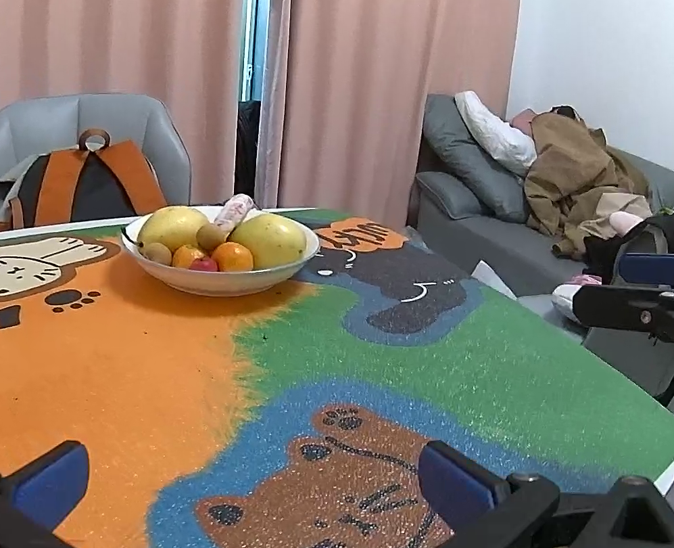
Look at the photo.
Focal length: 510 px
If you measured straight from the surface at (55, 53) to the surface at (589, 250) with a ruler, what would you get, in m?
2.0 m
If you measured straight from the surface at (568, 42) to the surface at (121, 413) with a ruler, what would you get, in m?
2.9 m
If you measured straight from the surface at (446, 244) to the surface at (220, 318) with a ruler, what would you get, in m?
1.9 m
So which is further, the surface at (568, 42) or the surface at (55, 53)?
the surface at (568, 42)
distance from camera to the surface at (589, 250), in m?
1.8 m
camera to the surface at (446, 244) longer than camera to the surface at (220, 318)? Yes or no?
yes
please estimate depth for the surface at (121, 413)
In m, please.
0.3 m
